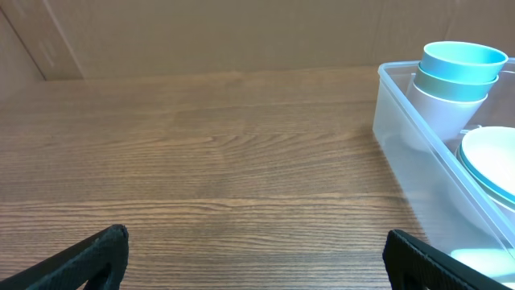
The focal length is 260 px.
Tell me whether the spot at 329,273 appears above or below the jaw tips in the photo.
below
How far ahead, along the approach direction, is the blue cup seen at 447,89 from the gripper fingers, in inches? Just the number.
8.0
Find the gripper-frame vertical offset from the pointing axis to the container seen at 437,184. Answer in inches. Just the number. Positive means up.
-2.3
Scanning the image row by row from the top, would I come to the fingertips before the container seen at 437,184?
no
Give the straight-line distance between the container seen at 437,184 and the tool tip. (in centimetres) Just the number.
20.6
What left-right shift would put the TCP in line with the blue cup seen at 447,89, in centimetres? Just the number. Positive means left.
-20.2
